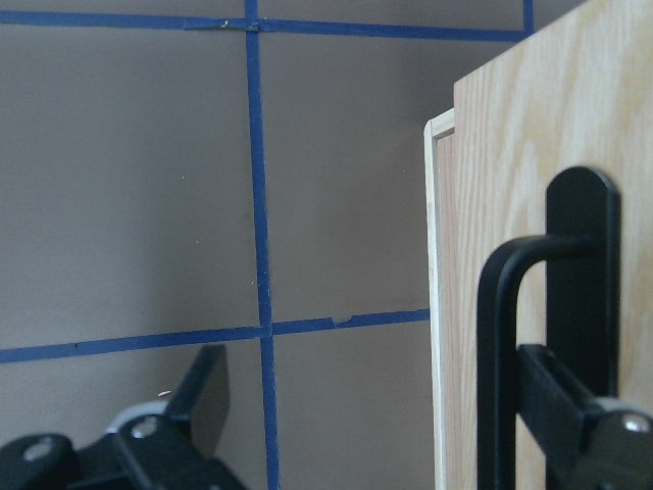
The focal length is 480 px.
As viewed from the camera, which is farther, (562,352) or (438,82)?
(438,82)

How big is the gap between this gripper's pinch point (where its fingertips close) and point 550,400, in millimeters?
58

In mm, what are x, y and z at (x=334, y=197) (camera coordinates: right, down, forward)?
(-1, -37, 385)

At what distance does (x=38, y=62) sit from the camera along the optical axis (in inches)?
13.21

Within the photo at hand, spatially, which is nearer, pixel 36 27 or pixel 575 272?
pixel 575 272

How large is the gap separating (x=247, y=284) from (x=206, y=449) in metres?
0.26

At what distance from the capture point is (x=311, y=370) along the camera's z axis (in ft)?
1.27

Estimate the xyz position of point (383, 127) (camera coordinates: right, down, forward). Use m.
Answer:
(0.039, -0.095, 0.390)

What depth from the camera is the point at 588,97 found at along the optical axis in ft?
0.57

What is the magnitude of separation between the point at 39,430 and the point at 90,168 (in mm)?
195

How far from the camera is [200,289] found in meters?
0.37

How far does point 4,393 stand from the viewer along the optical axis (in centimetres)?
34.2

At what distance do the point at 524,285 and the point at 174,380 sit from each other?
27.5 centimetres

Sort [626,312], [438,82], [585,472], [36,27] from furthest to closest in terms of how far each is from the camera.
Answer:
[438,82], [36,27], [626,312], [585,472]

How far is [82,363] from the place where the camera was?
1.154ft

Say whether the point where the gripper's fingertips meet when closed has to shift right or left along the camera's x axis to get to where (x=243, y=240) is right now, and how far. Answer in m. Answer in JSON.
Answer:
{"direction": "left", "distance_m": 0.083}

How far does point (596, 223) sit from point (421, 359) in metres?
0.27

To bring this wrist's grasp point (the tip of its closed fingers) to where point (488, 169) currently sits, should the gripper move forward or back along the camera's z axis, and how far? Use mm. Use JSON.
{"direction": "forward", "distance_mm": 73}

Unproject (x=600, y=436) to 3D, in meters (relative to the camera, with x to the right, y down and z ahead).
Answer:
(0.054, 0.039, 0.097)

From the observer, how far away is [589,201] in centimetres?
16.7

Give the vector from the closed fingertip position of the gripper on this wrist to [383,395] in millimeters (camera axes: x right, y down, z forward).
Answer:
(29, 89, 242)

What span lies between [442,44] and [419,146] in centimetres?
8.7

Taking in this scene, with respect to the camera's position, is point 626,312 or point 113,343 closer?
point 626,312

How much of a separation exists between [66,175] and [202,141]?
3.89 inches

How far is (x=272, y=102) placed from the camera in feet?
1.22

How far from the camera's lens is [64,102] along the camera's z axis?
0.34m

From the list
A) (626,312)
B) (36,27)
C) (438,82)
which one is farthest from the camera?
(438,82)
